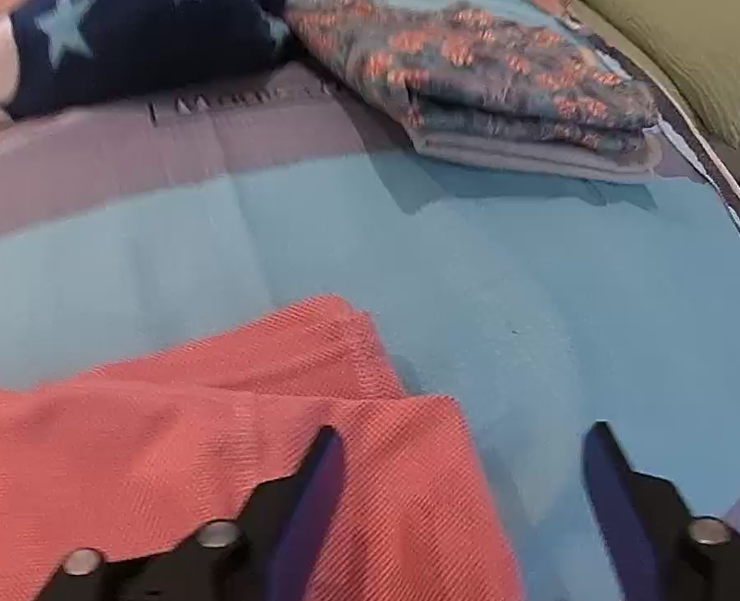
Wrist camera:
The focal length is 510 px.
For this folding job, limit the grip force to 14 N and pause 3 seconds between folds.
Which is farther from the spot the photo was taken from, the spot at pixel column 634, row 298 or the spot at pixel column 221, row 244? The spot at pixel column 634, row 298
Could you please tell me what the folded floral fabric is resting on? A printed cloth or sheet
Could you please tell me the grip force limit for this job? 14 N
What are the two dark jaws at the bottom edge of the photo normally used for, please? Gripping and picking up objects
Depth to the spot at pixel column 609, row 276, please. 25.9 centimeters
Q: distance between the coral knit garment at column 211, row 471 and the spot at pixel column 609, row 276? 22.6 centimeters
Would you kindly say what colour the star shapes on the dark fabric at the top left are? The star shapes are light blue.
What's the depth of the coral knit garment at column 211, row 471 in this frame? 14.4 centimeters
